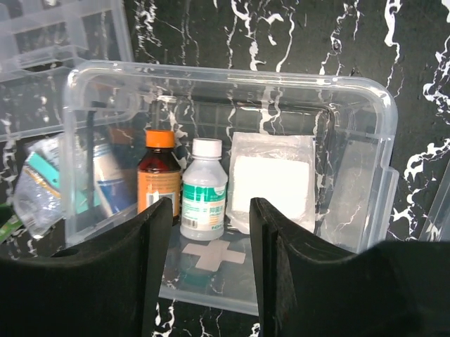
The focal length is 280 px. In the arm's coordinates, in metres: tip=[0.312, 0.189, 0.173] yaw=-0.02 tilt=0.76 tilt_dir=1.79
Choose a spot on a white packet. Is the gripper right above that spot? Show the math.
White packet: at (272, 168)
Going straight down, the gripper lands at: (242, 169)
Offset right in the image ≈ 0.029 m
Offset up in the image ≈ 0.002 m
Image right, in the arm's axes = (cos(yaw), sin(yaw)) = (cos(-0.02), sin(-0.02)) = (1.000, -0.020)
Image up, in the arm's axes = (-sin(yaw), cos(yaw)) = (0.020, 1.000)
Move = offset right * image right + offset up * image up = 0.029 * (1.000, -0.020) + 0.002 * (0.020, 1.000) = (0.029, 0.001) m
Target = tip + move = (0.312, 0.189) + (0.029, 0.001) = (0.341, 0.190) m
Distance to move = sqrt(0.029^2 + 0.001^2) = 0.029 m
Lined up (within 0.02 m)? 0.029 >= 0.02, so no
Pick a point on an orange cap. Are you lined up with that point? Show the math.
Orange cap: at (157, 138)
Going straight down, the gripper lands at: (242, 169)
Offset right in the image ≈ -0.084 m
Offset up in the image ≈ 0.030 m
Image right, in the arm's axes = (cos(yaw), sin(yaw)) = (cos(-0.02), sin(-0.02)) = (1.000, -0.020)
Image up, in the arm's axes = (-sin(yaw), cos(yaw)) = (0.020, 1.000)
Move = offset right * image right + offset up * image up = -0.084 * (1.000, -0.020) + 0.030 * (0.020, 1.000) = (-0.083, 0.032) m
Target = tip + move = (0.312, 0.189) + (-0.083, 0.032) = (0.229, 0.221) m
Distance to move = sqrt((-0.083)^2 + 0.032^2) = 0.089 m
Lined up (within 0.02 m)? 0.089 >= 0.02, so no
